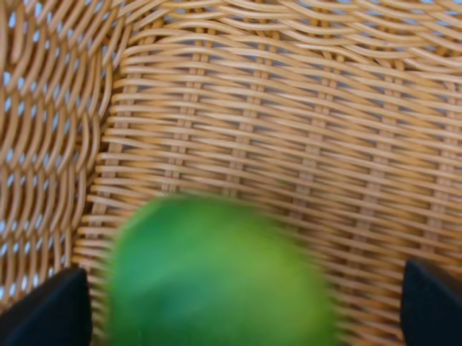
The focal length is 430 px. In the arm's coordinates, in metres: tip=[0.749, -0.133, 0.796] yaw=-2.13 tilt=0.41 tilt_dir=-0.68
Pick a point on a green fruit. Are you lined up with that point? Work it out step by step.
Green fruit: at (217, 277)
Where the gripper would land: (247, 287)
Gap right in the image ~ -0.009 m
Gap up in the image ~ 0.006 m
Image right, in the arm's axes = (cos(yaw), sin(yaw)) = (cos(-2.13), sin(-2.13)) = (-0.531, -0.848)
Image up, in the arm's axes = (-sin(yaw), cos(yaw)) = (0.848, -0.531)
Move = gap right * image right + gap up * image up = -0.009 * (-0.531, -0.848) + 0.006 * (0.848, -0.531) = (0.010, 0.004) m
Goal = tip + move = (0.749, -0.133) + (0.010, 0.004) = (0.759, -0.129) m
Length of the move = sqrt(0.010**2 + 0.004**2) = 0.011 m
Lined up (within 0.02 m)? 0.011 < 0.02, so yes
